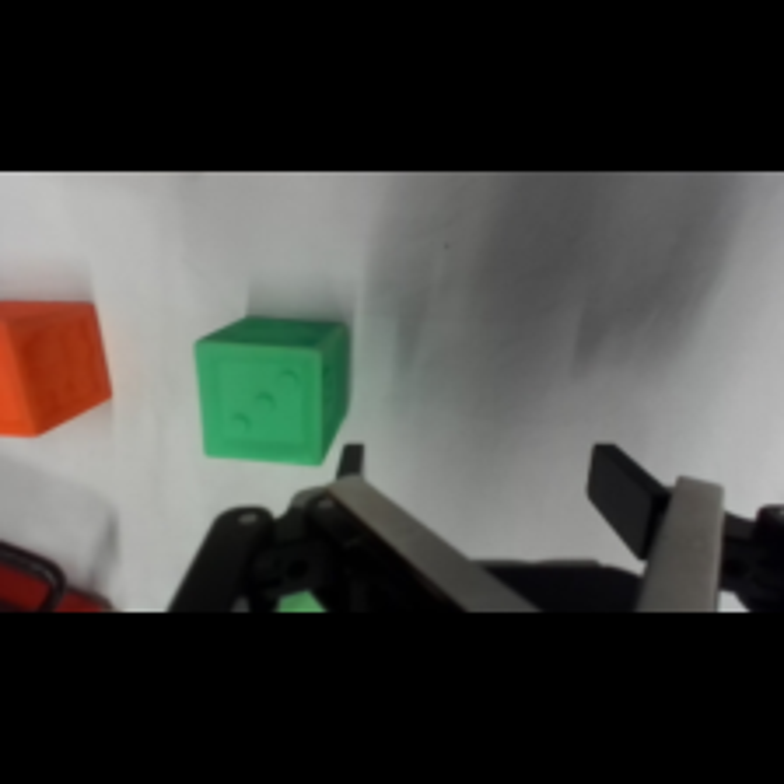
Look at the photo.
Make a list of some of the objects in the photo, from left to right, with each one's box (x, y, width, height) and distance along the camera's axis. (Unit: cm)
1. orange cube: [0, 301, 112, 137], 20.5 cm
2. green cube: [196, 318, 154, 148], 17.7 cm

